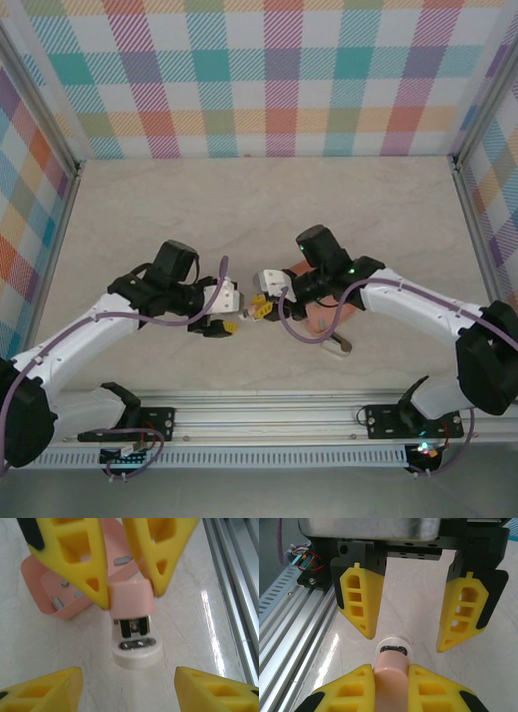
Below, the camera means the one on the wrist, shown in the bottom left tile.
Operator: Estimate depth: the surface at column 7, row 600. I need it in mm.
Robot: 300 mm
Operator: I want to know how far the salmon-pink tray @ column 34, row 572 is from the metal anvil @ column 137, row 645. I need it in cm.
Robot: 29.0 cm
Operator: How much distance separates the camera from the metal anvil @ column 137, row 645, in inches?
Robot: 3.1 in
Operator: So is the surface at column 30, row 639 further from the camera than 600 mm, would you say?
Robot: no
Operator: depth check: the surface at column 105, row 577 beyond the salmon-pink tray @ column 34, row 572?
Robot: no
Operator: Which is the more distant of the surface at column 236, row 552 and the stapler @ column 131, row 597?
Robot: the surface at column 236, row 552
